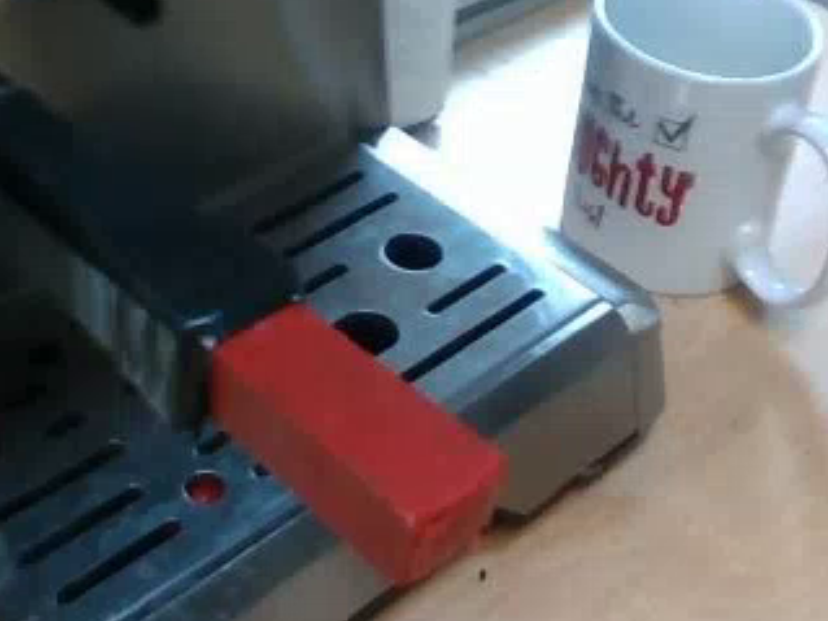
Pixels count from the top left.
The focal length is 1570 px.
Q1. If the image were rotated by two quarter turns, would the drip tray located at 146,578 sit on the left or right?
(A) right
(B) left
A1. A

Q2. With only a small cloth at hand, which would be harder to cover completely, the red-ended handle or the mug?
(A) the mug
(B) the red-ended handle
A2. A

Q3. Which is more likely to get stuck when fed through a small hole, the mug or the red-ended handle?
(A) the mug
(B) the red-ended handle
A3. A

Q4. Suppose the mug leans over sideways onto the red-ended handle. Which side of the mug should be propped, left or right, camera's view?
(A) left
(B) right
A4. A

Q5. Would a stick that only spans the distance from the camera to the mug be long enough to touch the red-ended handle from the camera?
(A) no
(B) yes
A5. B

Q6. If this photo were printed as a transparency, would the drip tray located at 146,578 appear on the right or left when viewed face-down?
(A) right
(B) left
A6. A

